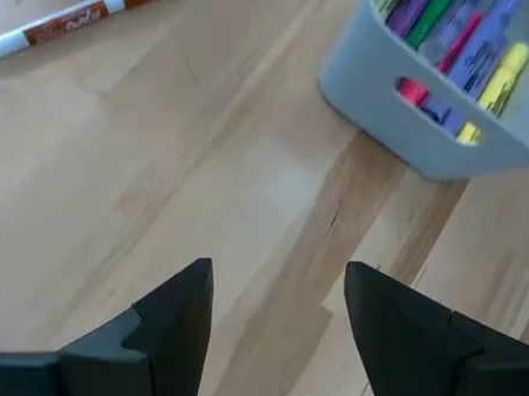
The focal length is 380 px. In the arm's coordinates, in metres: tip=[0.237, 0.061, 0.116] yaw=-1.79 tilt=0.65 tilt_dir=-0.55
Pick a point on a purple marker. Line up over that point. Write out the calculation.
Purple marker: pixel (399, 16)
Where the gripper would land: (224, 299)
Offset right in the picture ≈ 0.107 m
Offset up in the picture ≈ 0.182 m
Picture right, in the arm's axes = (cos(yaw), sin(yaw)) = (cos(-1.79), sin(-1.79)) = (-0.217, -0.976)
Picture up, in the arm's axes = (-sin(yaw), cos(yaw)) = (0.976, -0.217)
Move = offset right × picture right + offset up × picture up = 0.107 × (-0.217, -0.976) + 0.182 × (0.976, -0.217) = (0.154, -0.144) m
Target = tip + move = (0.237, 0.061) + (0.154, -0.144) = (0.391, -0.083) m
Length of the move = √(0.154² + (-0.144)²) = 0.211 m
Lined up before moving (within 0.02 m)? 0.211 ≥ 0.02, so no
